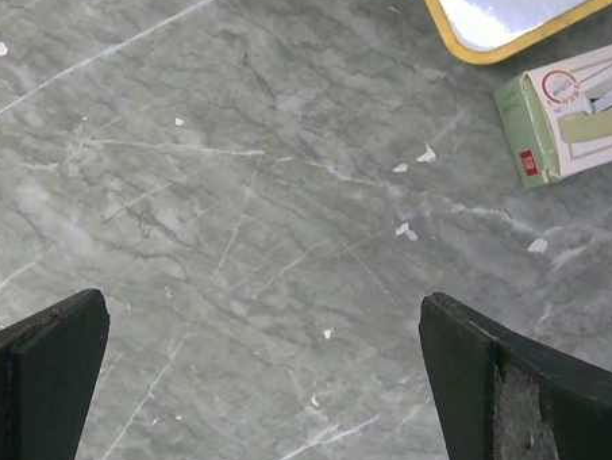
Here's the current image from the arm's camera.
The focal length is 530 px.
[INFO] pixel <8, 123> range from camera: 264 mm.
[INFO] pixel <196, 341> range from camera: 272 mm.
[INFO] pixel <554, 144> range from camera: 253 mm.
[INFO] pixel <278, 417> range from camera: 275 mm.
